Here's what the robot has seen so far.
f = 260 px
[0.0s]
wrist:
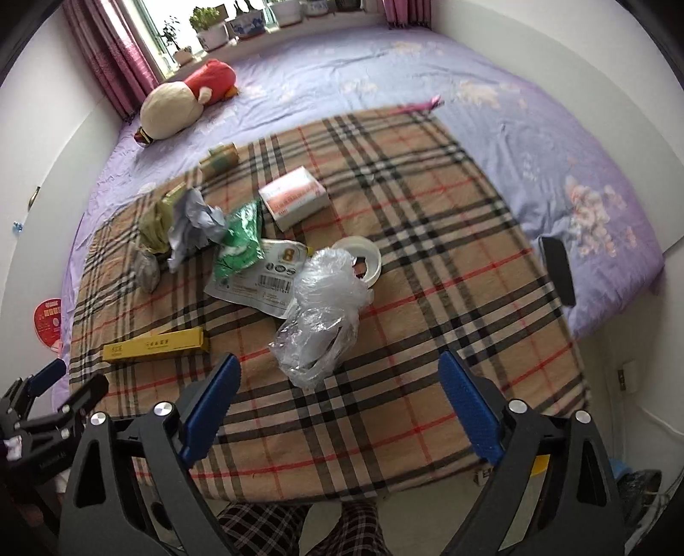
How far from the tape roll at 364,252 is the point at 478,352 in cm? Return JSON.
{"result_cm": 11.1}
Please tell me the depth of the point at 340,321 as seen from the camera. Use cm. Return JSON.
{"result_cm": 13.9}
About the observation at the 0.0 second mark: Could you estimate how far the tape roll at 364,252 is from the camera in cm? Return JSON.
{"result_cm": 19.8}
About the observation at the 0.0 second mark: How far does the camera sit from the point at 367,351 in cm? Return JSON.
{"result_cm": 16.9}
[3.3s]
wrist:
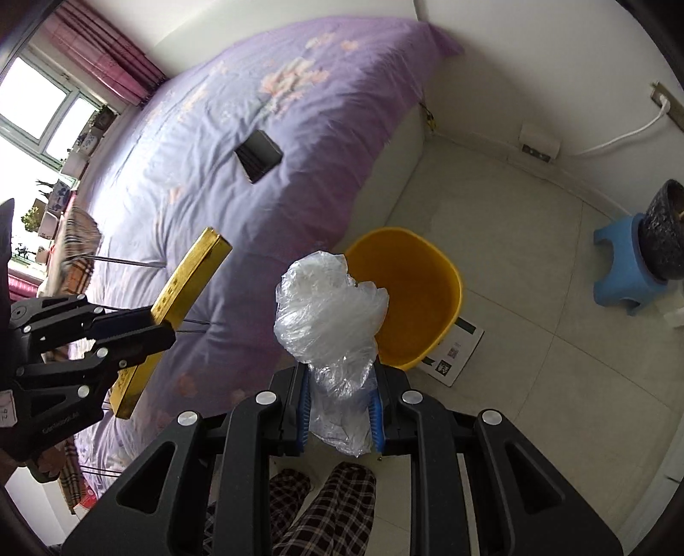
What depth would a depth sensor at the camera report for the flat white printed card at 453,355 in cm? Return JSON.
{"result_cm": 54.9}
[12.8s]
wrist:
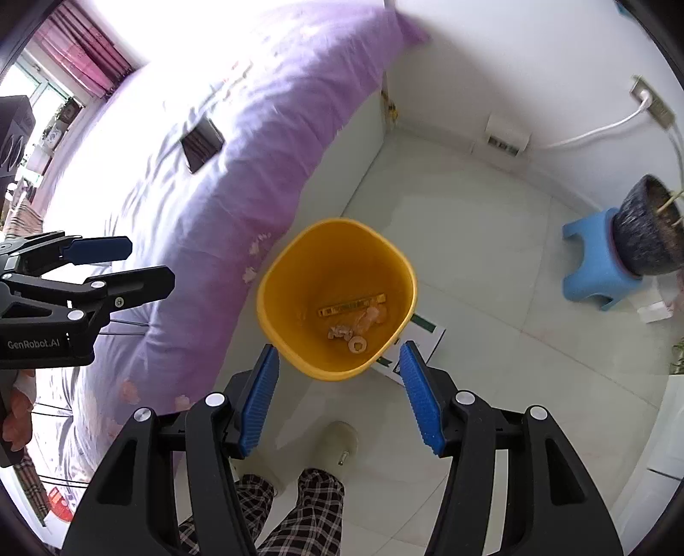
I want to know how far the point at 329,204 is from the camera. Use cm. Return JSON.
{"result_cm": 69.9}
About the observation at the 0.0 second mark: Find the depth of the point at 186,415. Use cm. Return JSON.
{"result_cm": 6.6}
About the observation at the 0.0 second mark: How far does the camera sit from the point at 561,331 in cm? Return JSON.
{"result_cm": 14.7}
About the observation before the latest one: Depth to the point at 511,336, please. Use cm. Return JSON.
{"result_cm": 62.9}
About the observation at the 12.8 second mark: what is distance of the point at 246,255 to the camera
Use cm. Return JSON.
{"result_cm": 39.3}
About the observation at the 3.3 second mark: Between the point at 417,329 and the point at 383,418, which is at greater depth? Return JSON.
{"result": "point at 417,329"}
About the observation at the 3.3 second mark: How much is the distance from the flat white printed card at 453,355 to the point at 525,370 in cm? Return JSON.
{"result_cm": 28.7}
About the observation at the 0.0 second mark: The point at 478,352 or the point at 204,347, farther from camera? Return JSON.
{"result": "point at 204,347"}
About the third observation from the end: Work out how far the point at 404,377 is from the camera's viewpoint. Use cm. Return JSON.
{"result_cm": 15.8}
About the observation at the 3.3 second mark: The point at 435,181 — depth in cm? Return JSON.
{"result_cm": 82.4}
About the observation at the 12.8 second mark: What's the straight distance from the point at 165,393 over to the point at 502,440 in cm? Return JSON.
{"result_cm": 44.7}
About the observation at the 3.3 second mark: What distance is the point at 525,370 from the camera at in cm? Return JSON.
{"result_cm": 58.9}
